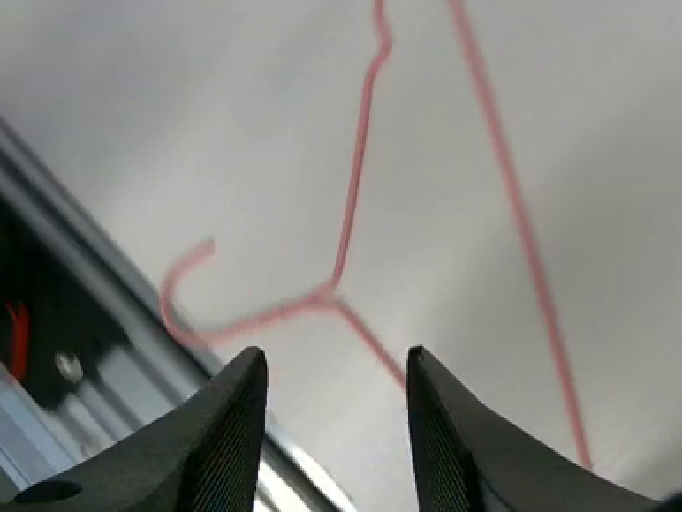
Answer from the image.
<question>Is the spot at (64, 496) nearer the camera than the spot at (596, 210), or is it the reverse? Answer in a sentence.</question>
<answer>That would be the spot at (64, 496).</answer>
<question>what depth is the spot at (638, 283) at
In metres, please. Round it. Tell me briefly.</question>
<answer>Depth: 0.37m.</answer>
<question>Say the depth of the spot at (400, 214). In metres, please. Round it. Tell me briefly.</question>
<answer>Roughly 0.40m from the viewpoint.</answer>
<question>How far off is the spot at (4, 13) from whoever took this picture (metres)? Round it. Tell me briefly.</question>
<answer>Roughly 0.48m from the viewpoint.</answer>
